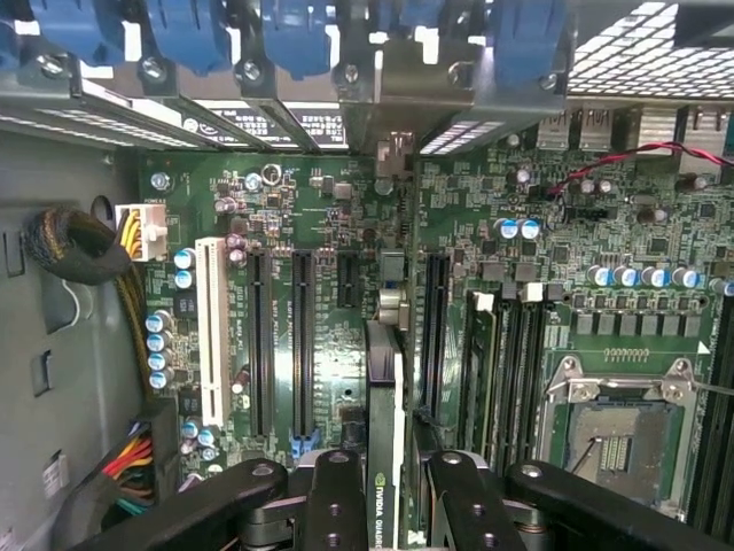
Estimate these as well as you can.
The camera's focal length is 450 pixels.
<question>What's the depth to the point at (197,24) (millimetres)?</question>
<answer>78</answer>
<question>How far is the point at (197,24) away from the point at (540,274) (millimetres)?</question>
<answer>179</answer>
<question>nearer the camera? the point at (590,288) or the point at (33,93)</question>
<answer>point at (33,93)</answer>
<question>Figure out whether the point at (40,502) or the point at (483,203) is nearer the camera.</question>
<answer>point at (40,502)</answer>
<question>How far is the point at (540,274) from where the picture was taken (millimetres)?</question>
<answer>211</answer>
